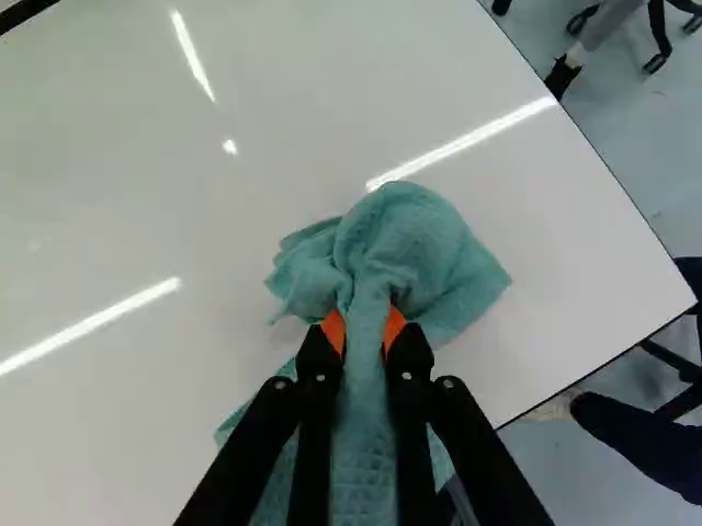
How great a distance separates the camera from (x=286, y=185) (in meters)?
0.227

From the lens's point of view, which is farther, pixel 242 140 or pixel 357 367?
pixel 242 140

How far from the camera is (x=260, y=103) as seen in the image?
24.1 cm

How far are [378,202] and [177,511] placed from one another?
26.0 centimetres

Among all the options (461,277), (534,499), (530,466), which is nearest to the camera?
(534,499)

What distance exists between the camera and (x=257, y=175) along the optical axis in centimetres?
22.9

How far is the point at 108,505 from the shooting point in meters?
0.185

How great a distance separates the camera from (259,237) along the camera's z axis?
0.219 meters

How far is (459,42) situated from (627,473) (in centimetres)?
138.6

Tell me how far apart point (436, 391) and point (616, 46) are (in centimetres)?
194.2

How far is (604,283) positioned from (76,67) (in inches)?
21.23

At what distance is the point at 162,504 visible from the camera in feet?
0.608

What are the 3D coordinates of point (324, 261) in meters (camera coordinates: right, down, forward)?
(-0.021, -0.007, 0.149)

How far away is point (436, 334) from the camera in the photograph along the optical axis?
156mm

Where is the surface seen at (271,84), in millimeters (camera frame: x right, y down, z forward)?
(-84, -177, 244)

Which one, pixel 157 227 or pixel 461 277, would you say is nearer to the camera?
pixel 461 277

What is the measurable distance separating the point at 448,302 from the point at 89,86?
39.4 centimetres

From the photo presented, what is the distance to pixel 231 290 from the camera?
0.212 m

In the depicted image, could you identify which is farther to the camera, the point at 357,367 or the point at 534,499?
the point at 357,367

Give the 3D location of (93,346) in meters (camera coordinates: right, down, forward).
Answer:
(-0.215, 0.059, 0.206)

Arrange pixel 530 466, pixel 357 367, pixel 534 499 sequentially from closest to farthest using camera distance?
pixel 534 499, pixel 357 367, pixel 530 466

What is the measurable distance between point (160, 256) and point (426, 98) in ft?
0.890

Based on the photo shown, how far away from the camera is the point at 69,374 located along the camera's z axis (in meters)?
0.203
